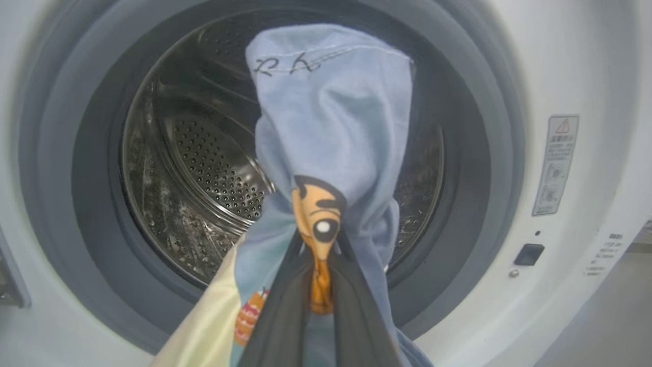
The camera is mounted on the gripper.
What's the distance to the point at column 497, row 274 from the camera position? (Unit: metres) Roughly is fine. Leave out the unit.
0.20
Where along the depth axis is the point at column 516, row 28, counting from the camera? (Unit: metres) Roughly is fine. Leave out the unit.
0.12
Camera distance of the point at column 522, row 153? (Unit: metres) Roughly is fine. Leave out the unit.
0.16
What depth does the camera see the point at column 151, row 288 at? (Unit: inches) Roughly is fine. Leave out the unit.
8
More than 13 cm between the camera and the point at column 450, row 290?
Yes.
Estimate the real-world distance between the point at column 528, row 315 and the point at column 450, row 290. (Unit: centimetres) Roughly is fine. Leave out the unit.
9
